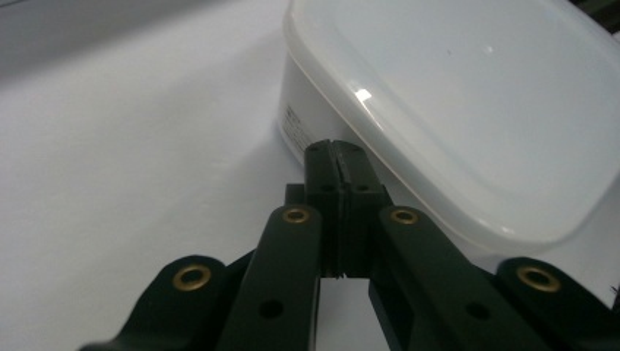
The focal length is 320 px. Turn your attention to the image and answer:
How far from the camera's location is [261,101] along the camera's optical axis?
0.160 meters

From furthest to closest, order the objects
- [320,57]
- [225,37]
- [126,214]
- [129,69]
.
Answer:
[225,37], [129,69], [126,214], [320,57]

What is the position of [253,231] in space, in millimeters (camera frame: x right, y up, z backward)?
(-23, -23, -131)

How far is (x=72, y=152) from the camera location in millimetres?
129

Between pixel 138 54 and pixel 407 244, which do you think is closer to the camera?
pixel 407 244

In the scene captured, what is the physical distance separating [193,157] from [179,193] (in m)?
0.018

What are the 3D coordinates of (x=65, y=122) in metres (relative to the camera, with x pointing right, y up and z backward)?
(-0.104, 0.023, -0.133)

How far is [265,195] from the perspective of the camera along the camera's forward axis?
13.9 centimetres

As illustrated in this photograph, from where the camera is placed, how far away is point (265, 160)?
146mm

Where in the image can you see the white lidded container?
[470,110]

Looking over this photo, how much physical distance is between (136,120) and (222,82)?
4.5 centimetres

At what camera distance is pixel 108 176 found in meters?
0.128

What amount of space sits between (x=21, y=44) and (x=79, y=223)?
3.70 inches

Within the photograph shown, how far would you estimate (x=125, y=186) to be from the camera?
12.7 cm

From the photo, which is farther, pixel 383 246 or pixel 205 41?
pixel 205 41

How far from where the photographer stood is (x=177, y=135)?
0.142 m

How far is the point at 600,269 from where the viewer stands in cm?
16.1
